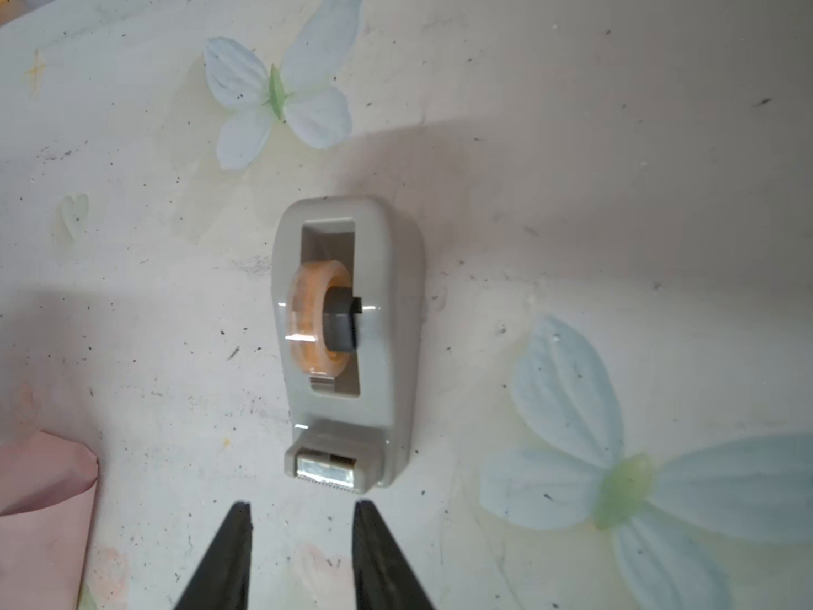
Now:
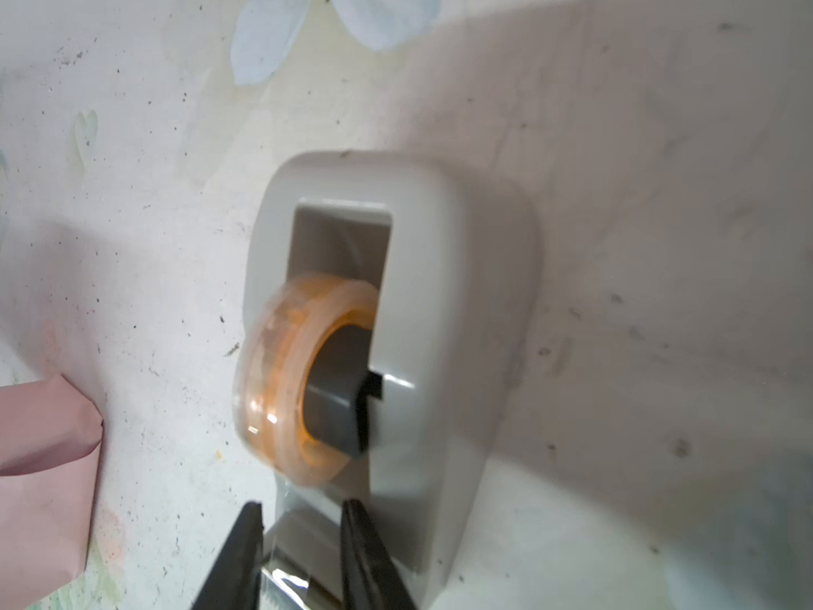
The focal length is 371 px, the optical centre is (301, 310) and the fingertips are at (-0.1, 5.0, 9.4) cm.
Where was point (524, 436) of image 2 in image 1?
[434, 347]
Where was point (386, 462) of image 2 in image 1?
[367, 353]
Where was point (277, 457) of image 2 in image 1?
[317, 361]
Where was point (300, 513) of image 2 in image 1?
[313, 428]
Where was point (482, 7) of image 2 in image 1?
[374, 129]
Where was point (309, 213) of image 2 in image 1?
[308, 230]
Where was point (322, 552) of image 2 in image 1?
[334, 442]
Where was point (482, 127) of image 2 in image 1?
[384, 186]
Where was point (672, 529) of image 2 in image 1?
[508, 370]
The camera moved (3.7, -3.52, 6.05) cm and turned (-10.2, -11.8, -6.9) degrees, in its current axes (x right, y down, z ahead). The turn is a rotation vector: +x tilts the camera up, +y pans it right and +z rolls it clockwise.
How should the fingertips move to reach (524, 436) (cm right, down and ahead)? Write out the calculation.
Same point in image 1: (434, 347)
Lens distortion: small
Without the rotation = (434, 347) rotated by (10.2, 11.8, 6.9) degrees = (525, 303)
Shift in y = 303 - 436 = -133 px
Pixels from centre = 303 - 310 = -7 px
Depth = (focal length * move down - pixels from centre * move ahead) / shift = (371 * (-3.52) - (-7) * 6.05) / (-133) = (-1305.92 - (-42.35)) / (-133) = -1263.57 / (-133) = 9.5 cm
Right of the camera: about 5.7 cm
Down from the camera: about 3.0 cm
Offset = (right, down, depth) - fingertips = (5.7, 3.0, 9.5) - (-0.1, 5.0, 9.4) = (5.8, -2.0, 0.1) cm
Would the fingertips close on that exact spot? no
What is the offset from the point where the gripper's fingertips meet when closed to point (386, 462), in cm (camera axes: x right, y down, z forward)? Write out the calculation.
Same point in image 1: (367, 353)
Lens distortion: small
Without the rotation = (367, 353) rotated by (10.2, 11.8, 6.9) degrees = (447, 300)
Shift in y = 300 - 462 = -162 px
Pixels from centre = 300 - 310 = -10 px
Depth = (focal length * move down - pixels from centre * move ahead) / shift = (371 * (-3.52) - (-10) * 6.05) / (-162) = (-1305.92 - (-60.5)) / (-162) = -1245.42 / (-162) = 7.7 cm
Right of the camera: about 1.8 cm
Down from the camera: about 2.9 cm
Offset = (right, down, depth) - fingertips = (1.8, 2.9, 7.7) - (-0.1, 5.0, 9.4) = (1.9, -2.1, -1.7) cm
Would the fingertips close on that exact spot? no
